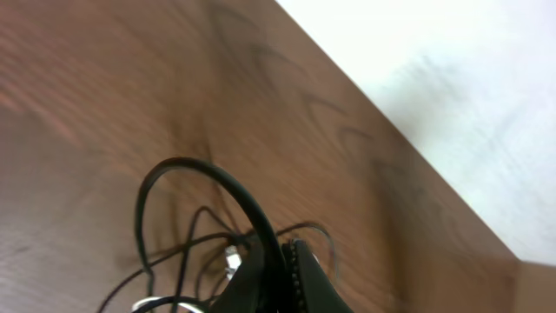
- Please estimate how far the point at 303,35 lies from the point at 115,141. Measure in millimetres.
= 338
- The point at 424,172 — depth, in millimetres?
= 635
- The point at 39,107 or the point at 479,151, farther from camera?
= point at 479,151
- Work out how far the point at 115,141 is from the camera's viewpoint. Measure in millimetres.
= 321
